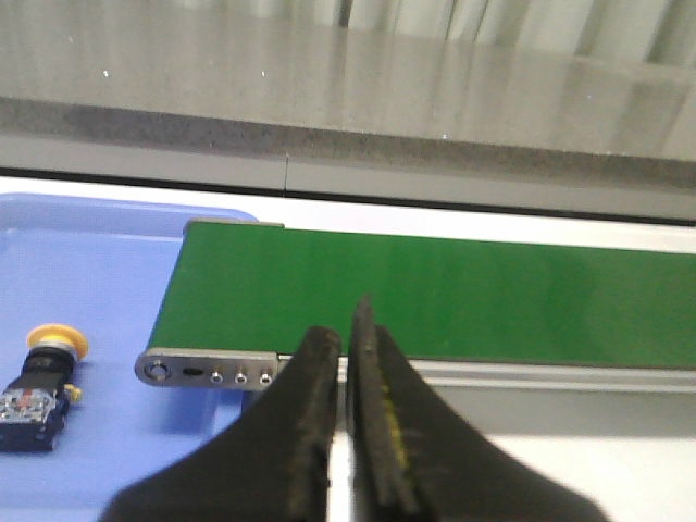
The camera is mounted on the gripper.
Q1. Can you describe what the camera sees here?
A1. A long green panel with a silver metal edge lies across a white surface, partly over a flat blue area. A small dark device with a yellow-orange round top sits on the left, and a shiny grey ledge runs along the back. Blurry dark gripper fingers reach in from the bottom.

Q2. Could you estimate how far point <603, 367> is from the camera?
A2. 34.8 cm

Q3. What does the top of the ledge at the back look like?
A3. It is smooth, grey and glossy, with soft reflections on it.

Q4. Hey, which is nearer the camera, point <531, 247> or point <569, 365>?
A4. point <569, 365>

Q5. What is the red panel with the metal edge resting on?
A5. The panel is green, not red.

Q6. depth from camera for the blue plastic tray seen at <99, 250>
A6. 49.2 cm

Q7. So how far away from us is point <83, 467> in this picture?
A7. 31.7 cm

